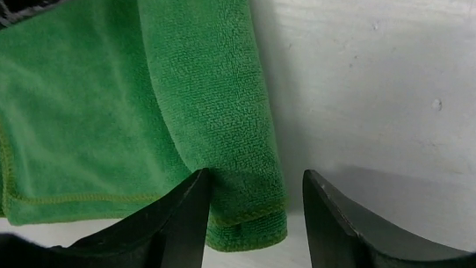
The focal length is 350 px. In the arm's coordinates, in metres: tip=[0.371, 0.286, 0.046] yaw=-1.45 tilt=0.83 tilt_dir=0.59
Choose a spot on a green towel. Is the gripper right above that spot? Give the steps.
Green towel: at (127, 89)
Going straight down, the gripper lands at: (256, 177)
Offset right in the image ≈ -0.081 m
Offset up in the image ≈ 0.037 m
Image right, in the arm's axes = (cos(yaw), sin(yaw)) = (cos(-1.45), sin(-1.45)) = (0.121, -0.993)
Image up, in the arm's axes = (-sin(yaw), cos(yaw)) = (0.993, 0.121)
Move = offset right × image right + offset up × image up = -0.081 × (0.121, -0.993) + 0.037 × (0.993, 0.121) = (0.027, 0.085) m
New position = tip + move = (0.371, 0.286) + (0.027, 0.085) = (0.398, 0.371) m
Distance to move = √(0.027² + 0.085²) = 0.089 m
Lined up (within 0.02 m)? 0.089 ≥ 0.02, so no
